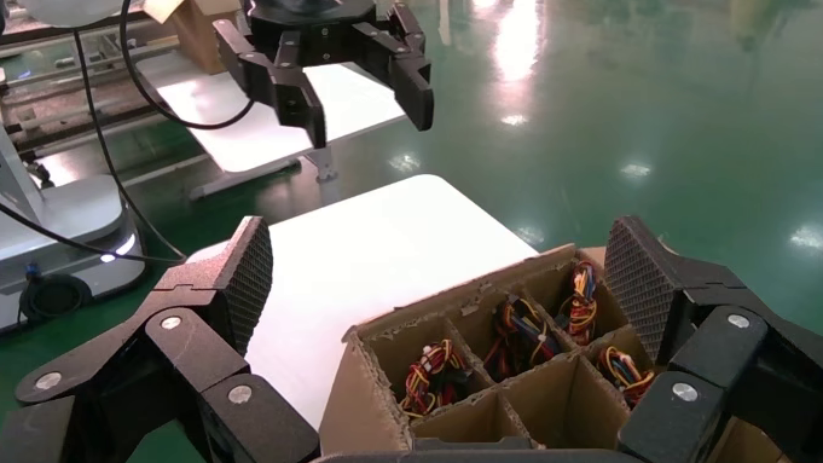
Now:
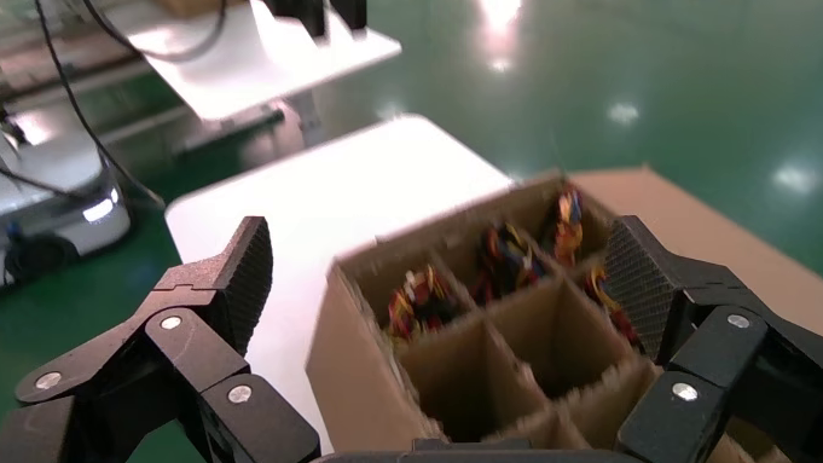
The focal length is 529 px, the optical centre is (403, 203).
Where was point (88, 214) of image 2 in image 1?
[105, 256]
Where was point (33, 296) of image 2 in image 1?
[44, 338]
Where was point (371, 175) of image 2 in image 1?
[386, 233]
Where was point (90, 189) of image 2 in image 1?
[108, 231]
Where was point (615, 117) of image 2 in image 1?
[627, 175]
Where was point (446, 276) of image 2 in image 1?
[461, 347]
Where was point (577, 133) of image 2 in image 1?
[589, 191]
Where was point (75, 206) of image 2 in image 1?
[93, 248]
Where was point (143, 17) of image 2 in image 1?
[171, 69]
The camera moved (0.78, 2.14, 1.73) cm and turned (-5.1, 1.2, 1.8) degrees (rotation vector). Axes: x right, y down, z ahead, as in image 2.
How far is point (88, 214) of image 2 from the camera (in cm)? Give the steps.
Same point in image 1: (105, 256)
Lens distortion: small
Without the rotation = (105, 256) rotated by (5.1, -1.2, -1.8) degrees = (93, 219)
Shift in x = 93 - 88 = 5 px, too small to triangulate
Depth by eye: about 172.9 cm
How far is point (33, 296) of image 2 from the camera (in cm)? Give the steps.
Same point in image 1: (44, 338)
Lens distortion: small
Without the rotation = (44, 338) rotated by (5.1, -1.2, -1.8) degrees = (39, 302)
Shift in x = 39 - 33 = 6 px, too small to triangulate
Depth by eye: about 172.3 cm
